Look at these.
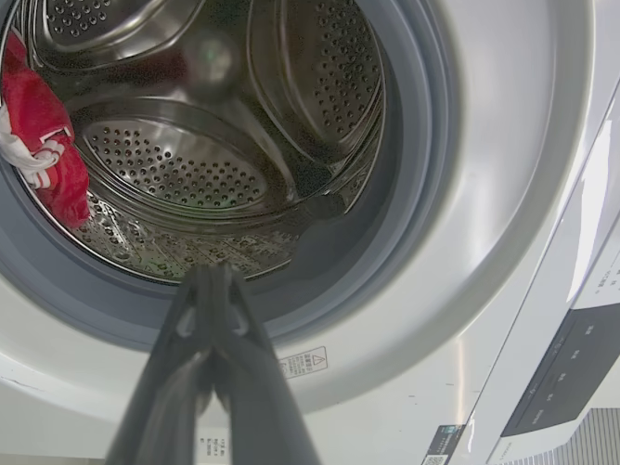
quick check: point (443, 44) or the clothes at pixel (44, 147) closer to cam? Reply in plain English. Should be point (443, 44).
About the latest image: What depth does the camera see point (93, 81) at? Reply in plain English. It's about 63.3 centimetres away.
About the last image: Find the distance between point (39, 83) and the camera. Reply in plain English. Depth: 38.4 centimetres.
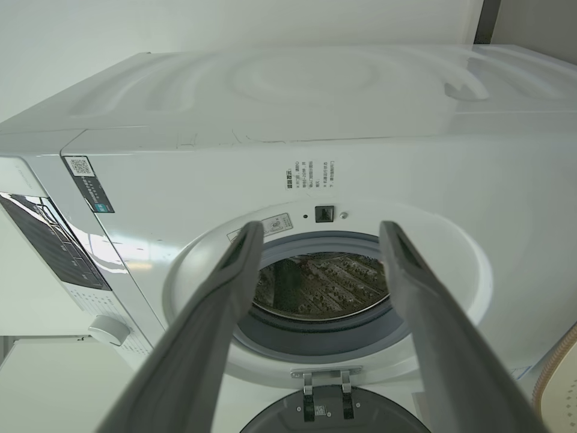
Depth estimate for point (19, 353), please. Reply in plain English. I'd estimate 149.0 centimetres.
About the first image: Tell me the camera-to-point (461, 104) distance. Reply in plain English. About 31.0 centimetres from the camera.
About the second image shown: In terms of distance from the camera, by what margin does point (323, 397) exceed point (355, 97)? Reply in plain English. 20.6 centimetres farther.
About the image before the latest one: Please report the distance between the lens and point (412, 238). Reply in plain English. About 35.0 centimetres.
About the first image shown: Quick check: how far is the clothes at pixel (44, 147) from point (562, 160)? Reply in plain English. I'd say 38.8 centimetres.
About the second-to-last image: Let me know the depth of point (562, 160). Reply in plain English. 31.8 centimetres, roughly.
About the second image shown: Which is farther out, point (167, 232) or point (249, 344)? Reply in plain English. The more distant is point (249, 344).
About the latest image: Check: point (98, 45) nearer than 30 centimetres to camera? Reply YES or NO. NO
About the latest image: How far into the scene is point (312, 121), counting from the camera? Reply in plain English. The camera is 30.9 centimetres from point (312, 121).
